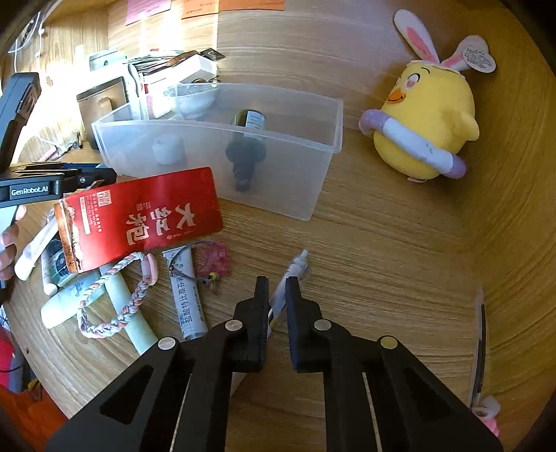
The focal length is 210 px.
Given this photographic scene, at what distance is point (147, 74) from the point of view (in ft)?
0.820

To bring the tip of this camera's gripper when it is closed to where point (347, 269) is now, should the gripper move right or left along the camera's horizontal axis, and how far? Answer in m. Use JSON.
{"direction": "right", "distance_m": 0.055}

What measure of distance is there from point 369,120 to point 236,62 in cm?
27.4

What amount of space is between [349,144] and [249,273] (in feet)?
0.858

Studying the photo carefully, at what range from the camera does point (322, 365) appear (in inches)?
2.46

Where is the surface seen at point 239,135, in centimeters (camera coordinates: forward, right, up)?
(13.6, -2.3, 6.6)

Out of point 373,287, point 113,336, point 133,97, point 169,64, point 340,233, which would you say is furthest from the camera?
point 133,97

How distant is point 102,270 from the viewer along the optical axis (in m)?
0.115

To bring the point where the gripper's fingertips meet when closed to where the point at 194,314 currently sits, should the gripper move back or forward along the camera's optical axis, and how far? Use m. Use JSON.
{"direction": "back", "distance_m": 0.018}

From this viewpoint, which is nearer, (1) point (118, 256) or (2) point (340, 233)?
(1) point (118, 256)

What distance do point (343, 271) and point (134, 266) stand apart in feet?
0.530

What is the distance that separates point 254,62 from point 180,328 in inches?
16.21

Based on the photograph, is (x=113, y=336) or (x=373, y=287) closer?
(x=113, y=336)

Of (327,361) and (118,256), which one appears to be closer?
(327,361)

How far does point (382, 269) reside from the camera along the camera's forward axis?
157 millimetres

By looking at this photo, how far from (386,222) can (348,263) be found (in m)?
0.072

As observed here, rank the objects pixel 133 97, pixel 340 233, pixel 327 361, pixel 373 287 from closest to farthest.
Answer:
pixel 327 361, pixel 373 287, pixel 340 233, pixel 133 97

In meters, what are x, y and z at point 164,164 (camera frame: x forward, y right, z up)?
(0.180, -0.104, 0.064)

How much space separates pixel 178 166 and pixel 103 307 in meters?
0.138

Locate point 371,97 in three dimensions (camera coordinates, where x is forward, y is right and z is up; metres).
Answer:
(0.293, 0.171, 0.232)

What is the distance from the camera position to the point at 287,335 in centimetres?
12.1

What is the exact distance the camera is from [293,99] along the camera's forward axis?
0.785 ft

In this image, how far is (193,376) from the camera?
0.049m

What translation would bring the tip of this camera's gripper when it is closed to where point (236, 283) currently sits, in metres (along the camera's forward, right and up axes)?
(0.013, -0.026, 0.001)

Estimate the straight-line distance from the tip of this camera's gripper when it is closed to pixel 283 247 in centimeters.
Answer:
4.4

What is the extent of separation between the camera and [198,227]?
0.147m

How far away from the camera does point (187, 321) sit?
0.108 meters
